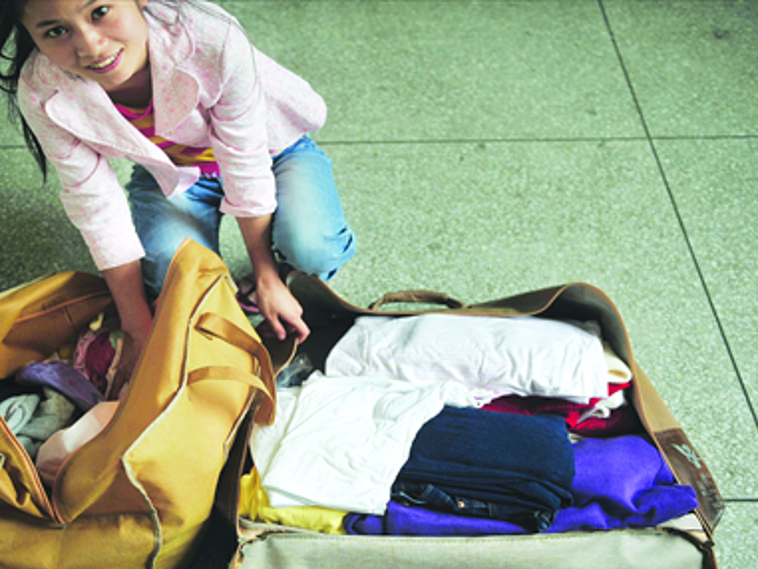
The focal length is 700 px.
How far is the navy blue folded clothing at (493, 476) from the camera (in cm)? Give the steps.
Endpoints: (411, 446), (572, 481)
Real span ≈ 22.5 cm
Apparent span = sqrt((572 - 411)^2 + (481 - 446)^2) = 165 px
Depth = focal length * real span / apparent span = 700 * 22.5 / 165 = 95.5 cm
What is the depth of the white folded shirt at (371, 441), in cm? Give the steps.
Endpoints: (277, 390), (470, 404)
Real span ≈ 27.5 cm
Apparent span = sqrt((470 - 277)^2 + (404 - 390)^2) = 194 px
Depth = focal length * real span / apparent span = 700 * 27.5 / 194 = 99.2 cm
